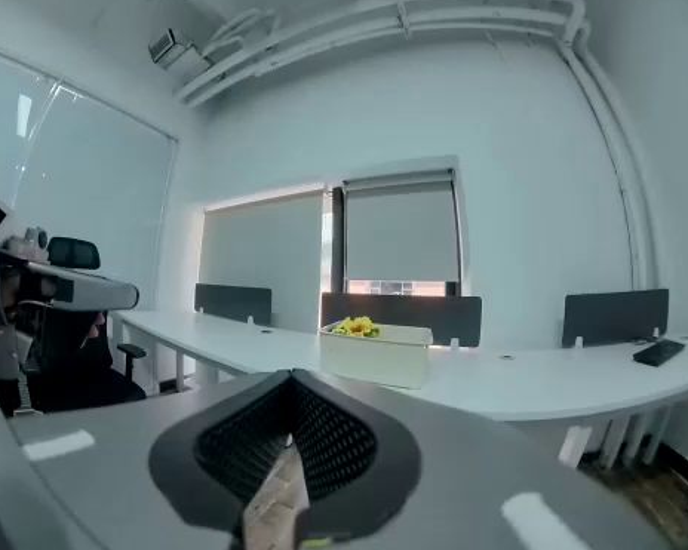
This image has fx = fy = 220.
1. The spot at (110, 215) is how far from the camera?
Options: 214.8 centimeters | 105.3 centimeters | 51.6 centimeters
105.3 centimeters
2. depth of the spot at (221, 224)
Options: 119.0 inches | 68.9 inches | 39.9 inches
68.9 inches
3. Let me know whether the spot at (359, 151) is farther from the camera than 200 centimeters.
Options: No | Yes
No
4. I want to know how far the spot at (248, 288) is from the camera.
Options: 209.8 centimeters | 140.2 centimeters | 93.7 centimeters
140.2 centimeters
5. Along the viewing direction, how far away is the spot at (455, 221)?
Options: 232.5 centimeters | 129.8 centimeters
129.8 centimeters
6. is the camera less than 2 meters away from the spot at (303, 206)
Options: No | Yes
Yes
